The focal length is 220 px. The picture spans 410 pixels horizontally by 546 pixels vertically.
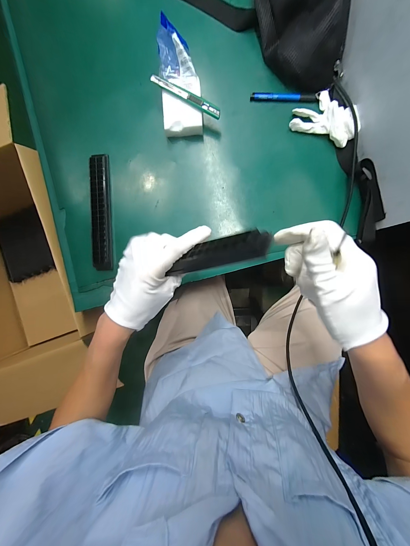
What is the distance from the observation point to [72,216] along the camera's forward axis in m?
0.442

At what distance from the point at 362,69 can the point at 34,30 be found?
61.9cm

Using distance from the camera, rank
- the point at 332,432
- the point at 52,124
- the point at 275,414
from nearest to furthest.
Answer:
the point at 275,414, the point at 52,124, the point at 332,432

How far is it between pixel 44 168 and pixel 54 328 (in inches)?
25.58

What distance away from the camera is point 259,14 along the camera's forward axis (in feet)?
1.291

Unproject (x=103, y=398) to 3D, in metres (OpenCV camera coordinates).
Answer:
(-0.139, 0.172, 0.304)

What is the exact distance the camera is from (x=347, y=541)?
16.3cm

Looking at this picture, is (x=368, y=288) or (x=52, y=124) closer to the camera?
(x=368, y=288)

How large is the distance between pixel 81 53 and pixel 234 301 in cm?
102.1

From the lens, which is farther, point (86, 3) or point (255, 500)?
point (86, 3)

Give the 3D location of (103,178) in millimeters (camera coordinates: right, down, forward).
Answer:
(-195, -182, 425)

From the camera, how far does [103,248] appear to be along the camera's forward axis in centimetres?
42.2

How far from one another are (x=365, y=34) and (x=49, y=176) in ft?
1.948

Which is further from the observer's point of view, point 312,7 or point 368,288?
point 312,7

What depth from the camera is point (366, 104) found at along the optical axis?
1.196ft

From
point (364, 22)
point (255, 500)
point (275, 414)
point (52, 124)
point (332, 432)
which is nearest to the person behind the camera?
point (255, 500)

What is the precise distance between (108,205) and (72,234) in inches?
3.70

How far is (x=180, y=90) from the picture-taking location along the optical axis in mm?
395

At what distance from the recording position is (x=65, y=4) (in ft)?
1.454

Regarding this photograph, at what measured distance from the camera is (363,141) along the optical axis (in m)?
0.385

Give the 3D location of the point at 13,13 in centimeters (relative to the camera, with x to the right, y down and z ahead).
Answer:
(-38.9, -52.9, 45.1)

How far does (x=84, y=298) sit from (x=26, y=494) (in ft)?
0.968

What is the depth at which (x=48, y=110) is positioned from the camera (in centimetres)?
43.3
